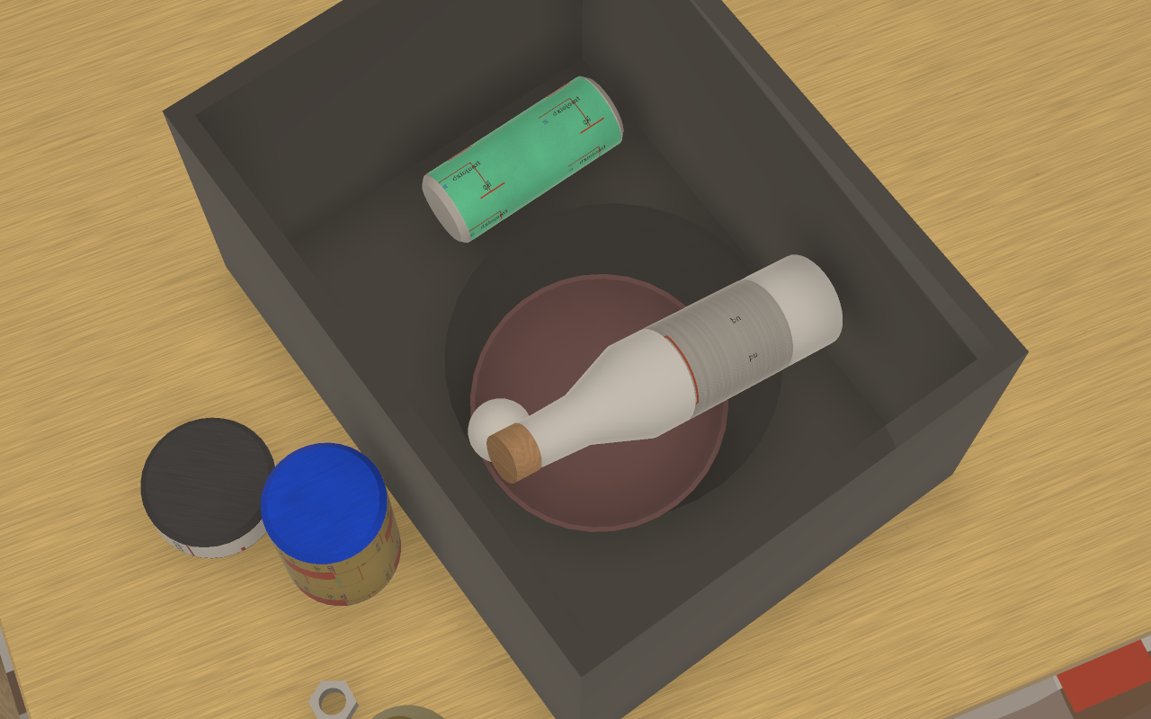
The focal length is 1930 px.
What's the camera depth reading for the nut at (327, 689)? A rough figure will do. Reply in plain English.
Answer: The camera is 1.2 meters from the nut at (327, 689).
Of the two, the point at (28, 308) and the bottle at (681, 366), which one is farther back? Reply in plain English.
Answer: The point at (28, 308), it's more distant.
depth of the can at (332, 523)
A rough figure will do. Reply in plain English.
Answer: That's 1.1 meters.
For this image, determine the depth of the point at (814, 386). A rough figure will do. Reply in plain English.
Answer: 1.3 meters or so.
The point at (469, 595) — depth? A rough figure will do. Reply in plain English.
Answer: I'd estimate 1.2 meters.
